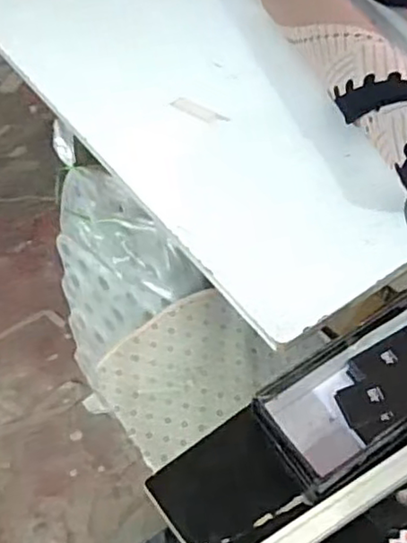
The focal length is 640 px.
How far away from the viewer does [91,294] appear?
1285 mm

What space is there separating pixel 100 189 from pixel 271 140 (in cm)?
36.4

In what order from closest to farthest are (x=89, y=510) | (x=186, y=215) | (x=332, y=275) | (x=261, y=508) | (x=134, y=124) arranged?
1. (x=261, y=508)
2. (x=332, y=275)
3. (x=186, y=215)
4. (x=134, y=124)
5. (x=89, y=510)

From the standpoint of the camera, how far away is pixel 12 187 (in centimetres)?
205.4

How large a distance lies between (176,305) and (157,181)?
0.258 meters

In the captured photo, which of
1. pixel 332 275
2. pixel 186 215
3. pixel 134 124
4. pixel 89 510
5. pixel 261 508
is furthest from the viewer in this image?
pixel 89 510

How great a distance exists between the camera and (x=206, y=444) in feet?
2.087

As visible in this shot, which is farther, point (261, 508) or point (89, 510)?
point (89, 510)

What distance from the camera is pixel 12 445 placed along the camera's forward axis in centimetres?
150.7

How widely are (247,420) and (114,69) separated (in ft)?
2.163

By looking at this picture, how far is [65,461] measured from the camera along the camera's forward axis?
1454 mm

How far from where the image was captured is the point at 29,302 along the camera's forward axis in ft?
5.656

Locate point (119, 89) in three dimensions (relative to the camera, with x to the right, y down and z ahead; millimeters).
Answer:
(-129, -287, 1017)

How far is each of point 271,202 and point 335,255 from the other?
5.02 inches

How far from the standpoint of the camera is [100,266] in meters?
1.182

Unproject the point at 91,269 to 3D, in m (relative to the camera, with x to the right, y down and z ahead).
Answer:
(-0.203, -0.006, 1.228)

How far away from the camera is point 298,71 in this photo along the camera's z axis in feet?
3.243

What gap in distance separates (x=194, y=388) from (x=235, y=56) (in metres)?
0.545

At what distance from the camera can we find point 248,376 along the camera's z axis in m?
1.040

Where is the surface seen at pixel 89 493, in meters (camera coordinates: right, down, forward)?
(-0.236, 0.468, 1.414)

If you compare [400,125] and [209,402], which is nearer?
[400,125]

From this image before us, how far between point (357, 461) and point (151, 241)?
58.3 cm

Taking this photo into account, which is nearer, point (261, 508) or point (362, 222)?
point (261, 508)
